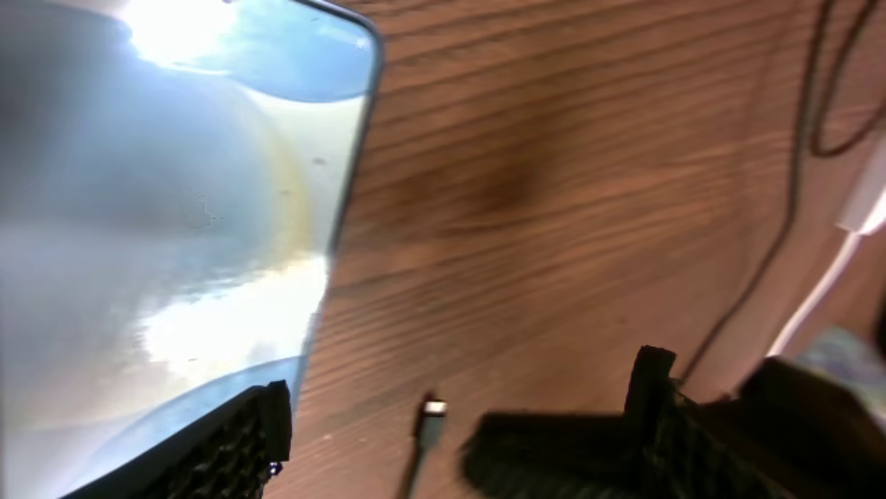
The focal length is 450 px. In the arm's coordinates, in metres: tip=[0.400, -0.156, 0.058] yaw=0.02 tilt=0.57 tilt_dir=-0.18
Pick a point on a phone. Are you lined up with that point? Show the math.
Phone: at (186, 104)
Going straight down, the gripper lands at: (328, 259)
Gap right in the picture ≈ -0.028 m
Gap up in the picture ≈ 0.053 m
Picture right, in the arm's axes = (cos(yaw), sin(yaw)) = (cos(0.02), sin(0.02)) = (1.000, 0.020)
Picture up, in the arm's axes = (-sin(yaw), cos(yaw)) = (-0.020, 1.000)
Move = gap right * picture right + gap up * picture up = -0.028 * (1.000, 0.020) + 0.053 * (-0.020, 1.000) = (-0.029, 0.052) m
Target = tip + move = (0.400, -0.156) + (-0.029, 0.052) = (0.371, -0.104) m
Length of the move = sqrt((-0.029)^2 + 0.052^2) = 0.060 m
Lined up (within 0.02 m)? 0.060 >= 0.02, so no
